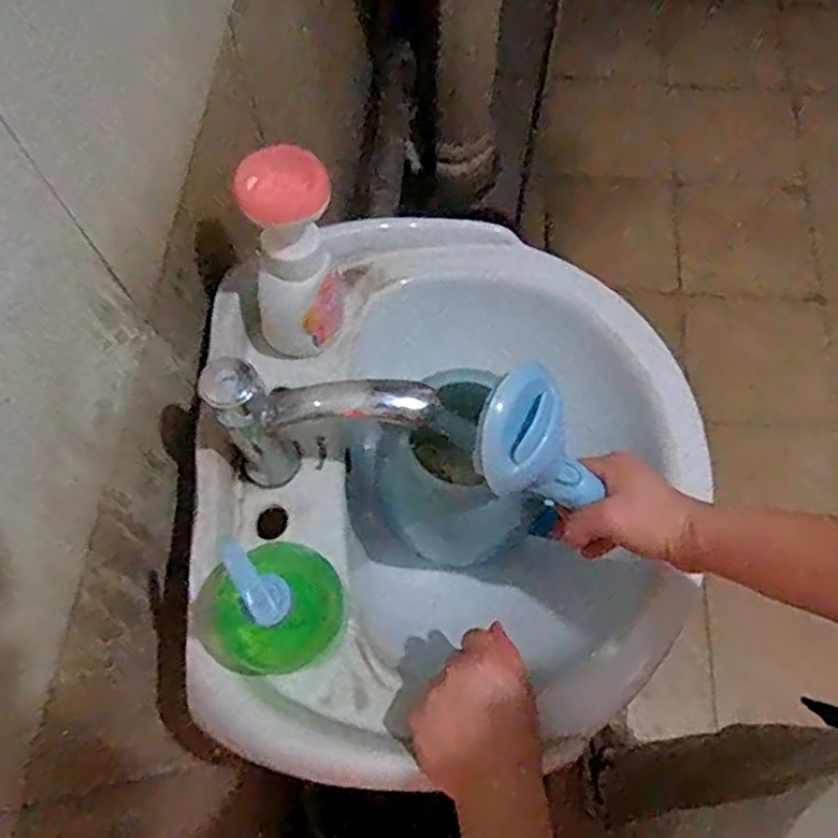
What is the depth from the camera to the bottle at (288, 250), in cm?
55.9
